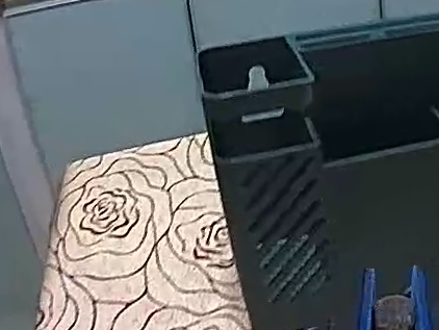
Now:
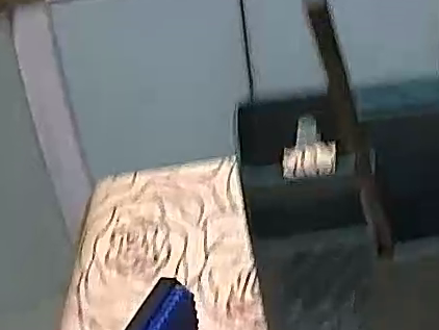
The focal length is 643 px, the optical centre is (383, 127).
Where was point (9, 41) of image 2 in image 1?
out of view
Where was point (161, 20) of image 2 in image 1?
[113, 28]
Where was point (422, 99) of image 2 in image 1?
[354, 34]
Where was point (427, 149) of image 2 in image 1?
[360, 78]
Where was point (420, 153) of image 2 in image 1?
[355, 82]
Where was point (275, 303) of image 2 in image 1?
[237, 214]
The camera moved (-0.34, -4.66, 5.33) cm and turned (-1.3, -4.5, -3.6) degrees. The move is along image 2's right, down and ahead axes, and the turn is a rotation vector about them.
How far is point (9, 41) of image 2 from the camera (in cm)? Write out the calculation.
In image 1: out of view, so can't triangulate
Depth by eye ≈ 103.1 cm
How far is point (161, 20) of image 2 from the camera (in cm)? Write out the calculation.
In image 1: (113, 28)
Lens distortion: too large to triangulate
Depth by eye ≈ 109.0 cm
